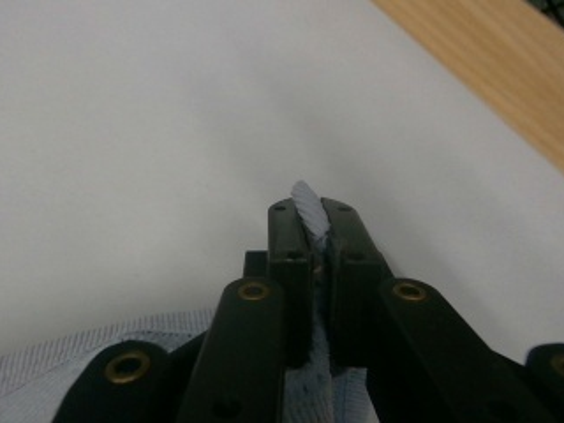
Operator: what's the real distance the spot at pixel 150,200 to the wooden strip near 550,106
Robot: approx. 19.5 centimetres
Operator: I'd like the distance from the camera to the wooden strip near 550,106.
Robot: approx. 19.3 centimetres
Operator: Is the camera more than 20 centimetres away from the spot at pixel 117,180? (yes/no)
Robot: no
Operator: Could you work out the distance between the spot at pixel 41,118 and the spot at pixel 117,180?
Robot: approx. 4.1 centimetres
